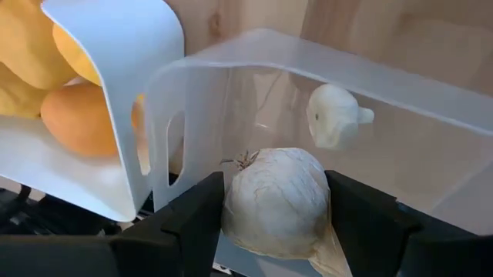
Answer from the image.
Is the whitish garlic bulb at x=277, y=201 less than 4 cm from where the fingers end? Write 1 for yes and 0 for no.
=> 1
